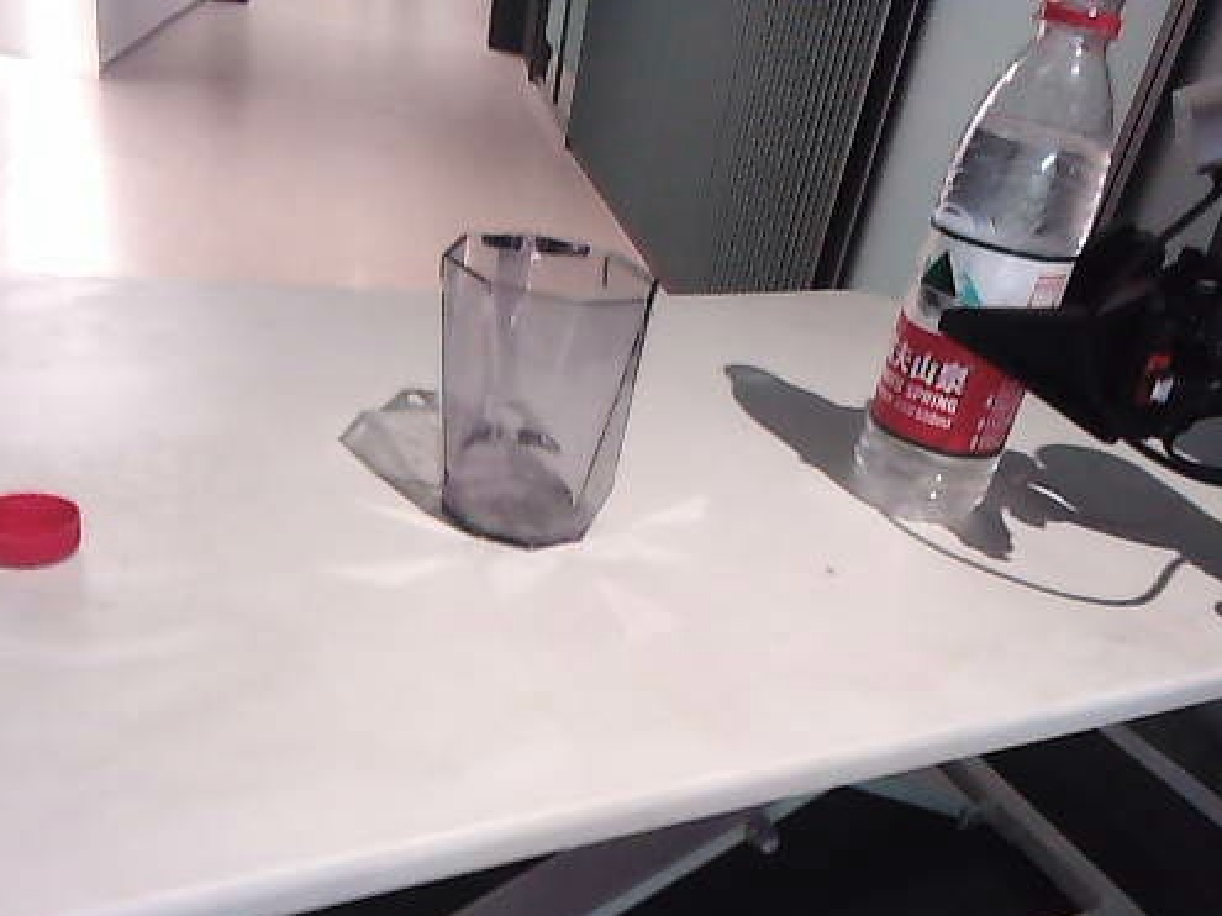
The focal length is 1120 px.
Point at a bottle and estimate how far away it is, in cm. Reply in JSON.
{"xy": [1023, 186], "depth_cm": 45.4}
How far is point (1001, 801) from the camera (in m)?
0.728
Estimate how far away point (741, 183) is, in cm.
311.8
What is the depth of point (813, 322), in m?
0.777
